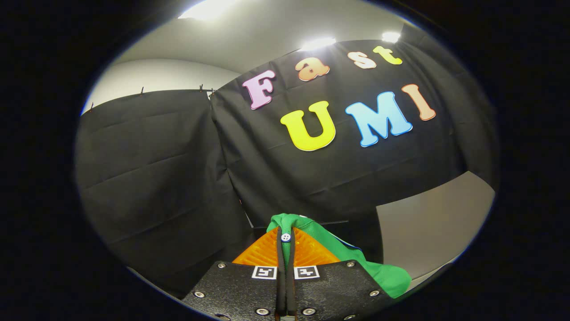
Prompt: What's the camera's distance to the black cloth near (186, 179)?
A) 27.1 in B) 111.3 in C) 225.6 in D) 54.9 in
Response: A) 27.1 in

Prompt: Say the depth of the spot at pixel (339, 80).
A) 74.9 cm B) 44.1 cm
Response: A) 74.9 cm

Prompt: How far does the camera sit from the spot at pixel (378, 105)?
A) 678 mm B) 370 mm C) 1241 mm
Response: A) 678 mm

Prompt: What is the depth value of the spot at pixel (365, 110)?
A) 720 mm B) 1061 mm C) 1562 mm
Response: A) 720 mm

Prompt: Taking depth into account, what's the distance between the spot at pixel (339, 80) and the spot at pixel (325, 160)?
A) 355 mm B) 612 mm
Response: B) 612 mm

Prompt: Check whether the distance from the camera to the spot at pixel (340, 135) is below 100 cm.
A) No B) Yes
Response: B) Yes

